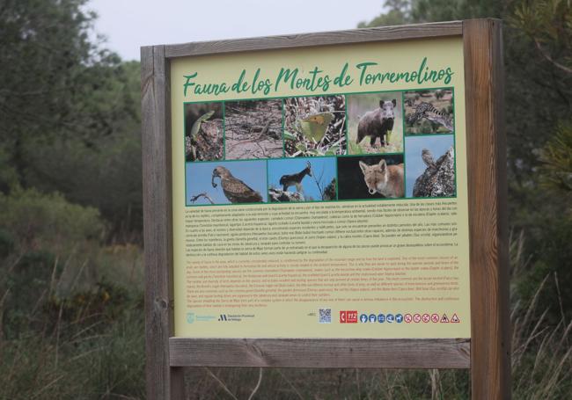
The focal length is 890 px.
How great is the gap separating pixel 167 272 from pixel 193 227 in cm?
22

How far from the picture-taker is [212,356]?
3670 mm

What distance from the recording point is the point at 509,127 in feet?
30.3

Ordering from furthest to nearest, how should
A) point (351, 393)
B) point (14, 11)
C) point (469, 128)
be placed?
point (14, 11) → point (351, 393) → point (469, 128)

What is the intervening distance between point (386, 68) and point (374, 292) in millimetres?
893

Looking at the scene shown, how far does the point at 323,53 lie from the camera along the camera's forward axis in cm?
365

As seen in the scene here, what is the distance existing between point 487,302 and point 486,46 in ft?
3.25

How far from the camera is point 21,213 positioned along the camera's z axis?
600 inches

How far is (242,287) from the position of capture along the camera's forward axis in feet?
11.9

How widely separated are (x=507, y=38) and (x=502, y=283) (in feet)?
18.9

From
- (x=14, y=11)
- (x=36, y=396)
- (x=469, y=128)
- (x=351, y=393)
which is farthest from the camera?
(x=14, y=11)

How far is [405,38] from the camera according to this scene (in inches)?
138

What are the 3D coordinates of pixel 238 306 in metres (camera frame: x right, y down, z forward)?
(-0.19, 0.44, 3.64)

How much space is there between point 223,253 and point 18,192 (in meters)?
13.9

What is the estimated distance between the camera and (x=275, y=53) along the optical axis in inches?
146

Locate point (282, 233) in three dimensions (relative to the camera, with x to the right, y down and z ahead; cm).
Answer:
(-2, 13, 359)

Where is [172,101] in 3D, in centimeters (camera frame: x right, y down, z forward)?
(-48, -42, 381)

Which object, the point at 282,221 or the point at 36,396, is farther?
the point at 36,396

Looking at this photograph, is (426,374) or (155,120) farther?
(426,374)

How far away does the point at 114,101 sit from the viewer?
11438 mm

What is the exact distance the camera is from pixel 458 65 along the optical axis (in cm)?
350

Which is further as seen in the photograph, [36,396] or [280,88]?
[36,396]

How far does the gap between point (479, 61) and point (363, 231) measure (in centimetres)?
80
